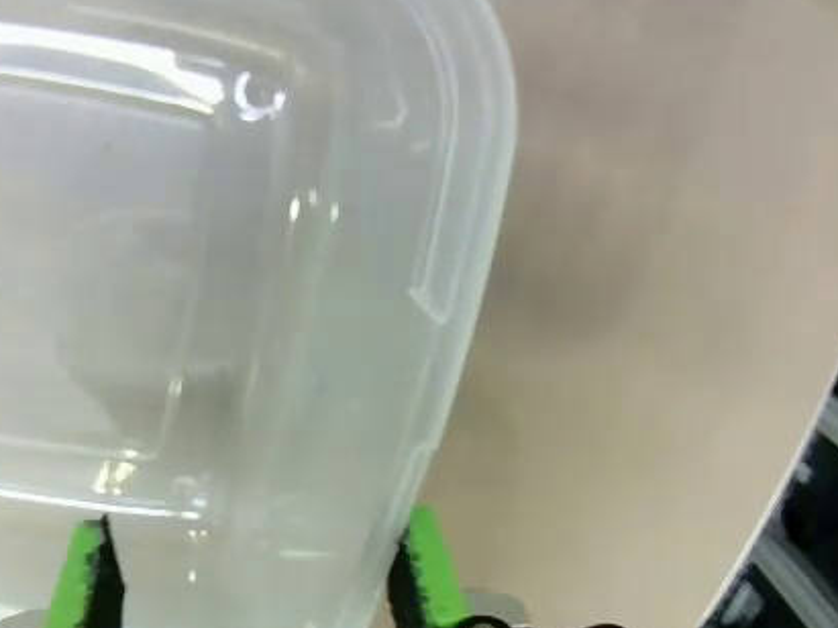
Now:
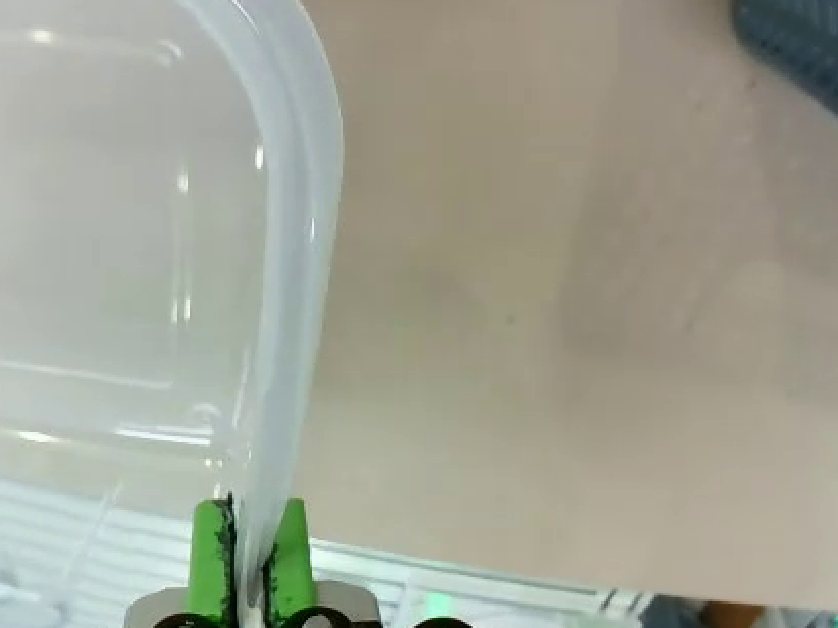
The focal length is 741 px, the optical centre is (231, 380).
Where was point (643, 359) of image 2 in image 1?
[50, 201]
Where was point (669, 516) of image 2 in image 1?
[192, 506]
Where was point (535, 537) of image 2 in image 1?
out of view
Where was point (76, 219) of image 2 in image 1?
out of view
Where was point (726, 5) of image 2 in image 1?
out of view
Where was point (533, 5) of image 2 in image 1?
out of view
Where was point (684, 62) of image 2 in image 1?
out of view
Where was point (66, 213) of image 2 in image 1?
out of view
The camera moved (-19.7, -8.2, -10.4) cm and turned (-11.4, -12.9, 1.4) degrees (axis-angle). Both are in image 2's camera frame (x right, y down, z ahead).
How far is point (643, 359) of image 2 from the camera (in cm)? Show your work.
Match in image 1: (50, 201)
Lens distortion: too large to triangulate
Depth ≈ 30.3 cm
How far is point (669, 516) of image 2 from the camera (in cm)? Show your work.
Match in image 1: (192, 506)
Lens distortion: too large to triangulate
Depth ≈ 35.3 cm
